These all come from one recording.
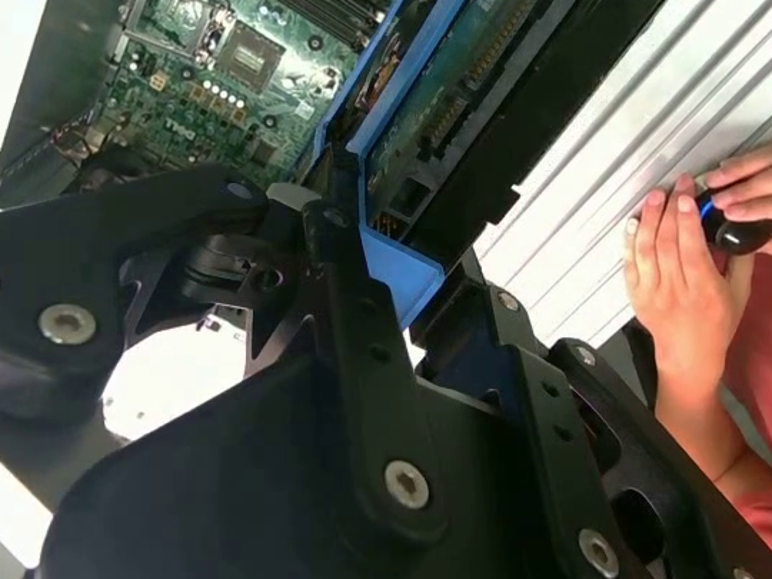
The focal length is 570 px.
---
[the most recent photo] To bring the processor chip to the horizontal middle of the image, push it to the right.
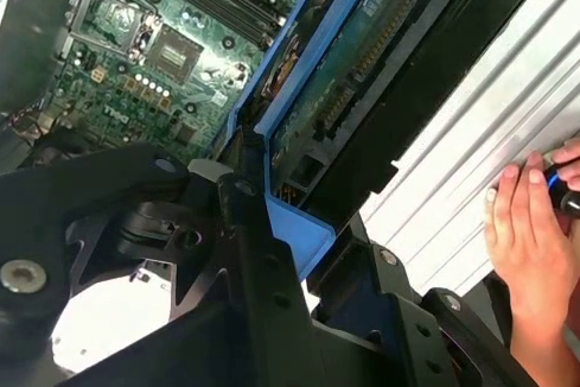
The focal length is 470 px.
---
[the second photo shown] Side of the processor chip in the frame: left.
